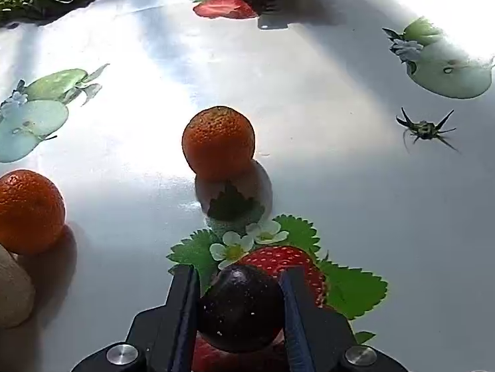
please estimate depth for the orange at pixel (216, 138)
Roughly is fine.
16cm.
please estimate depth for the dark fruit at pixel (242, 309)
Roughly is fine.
10cm.
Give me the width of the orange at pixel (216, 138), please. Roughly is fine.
3cm.
